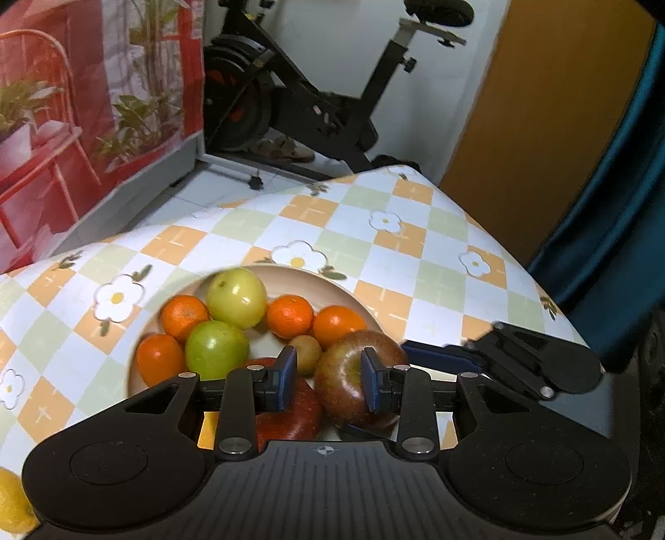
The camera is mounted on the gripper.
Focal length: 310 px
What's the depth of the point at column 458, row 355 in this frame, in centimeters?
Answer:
about 18.0 centimeters
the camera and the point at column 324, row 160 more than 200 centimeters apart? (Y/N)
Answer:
N
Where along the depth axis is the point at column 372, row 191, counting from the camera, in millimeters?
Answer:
about 404 millimeters
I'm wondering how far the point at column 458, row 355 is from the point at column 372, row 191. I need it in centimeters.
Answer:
about 28.0 centimeters
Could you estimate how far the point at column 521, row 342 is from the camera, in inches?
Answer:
about 6.7 inches
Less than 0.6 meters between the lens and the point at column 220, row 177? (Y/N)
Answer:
N
